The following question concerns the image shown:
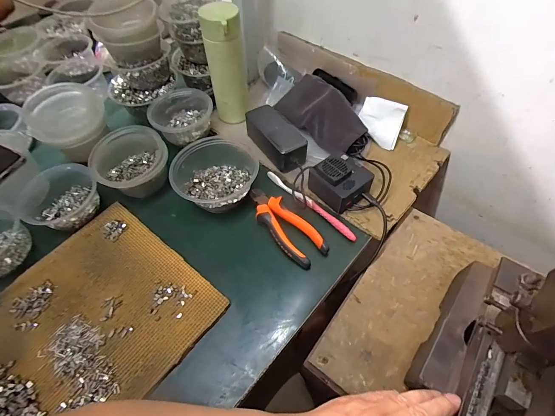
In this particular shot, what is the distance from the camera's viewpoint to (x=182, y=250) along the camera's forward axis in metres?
0.46

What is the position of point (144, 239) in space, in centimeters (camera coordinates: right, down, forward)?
(-20.4, 4.8, 46.3)

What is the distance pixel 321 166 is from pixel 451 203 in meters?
0.34

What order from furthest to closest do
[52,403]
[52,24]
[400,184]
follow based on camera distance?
[52,24] > [400,184] > [52,403]

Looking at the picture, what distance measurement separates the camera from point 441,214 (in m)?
0.66

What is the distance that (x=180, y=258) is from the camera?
0.45 meters

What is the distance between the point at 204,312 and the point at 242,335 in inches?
2.24

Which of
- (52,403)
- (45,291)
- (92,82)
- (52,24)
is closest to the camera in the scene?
(52,403)

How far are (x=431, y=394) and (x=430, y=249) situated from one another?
230 millimetres

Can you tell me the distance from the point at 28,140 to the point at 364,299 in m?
0.68

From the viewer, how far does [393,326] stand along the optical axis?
0.40 metres

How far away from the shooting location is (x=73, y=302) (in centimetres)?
41.3

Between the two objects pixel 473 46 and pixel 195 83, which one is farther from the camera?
pixel 195 83

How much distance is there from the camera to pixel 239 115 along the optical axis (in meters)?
0.58

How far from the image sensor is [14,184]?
461 mm

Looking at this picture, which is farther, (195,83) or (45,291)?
(195,83)

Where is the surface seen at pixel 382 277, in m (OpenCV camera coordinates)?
(0.153, 0.102, 0.443)

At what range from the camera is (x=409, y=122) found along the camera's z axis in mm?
562

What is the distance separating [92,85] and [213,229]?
43.1 cm

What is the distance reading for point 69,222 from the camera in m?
0.46

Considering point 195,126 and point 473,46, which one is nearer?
point 473,46

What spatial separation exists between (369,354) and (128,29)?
60.4 cm

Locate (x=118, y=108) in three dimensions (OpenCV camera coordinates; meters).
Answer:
(-0.344, -0.215, 0.658)
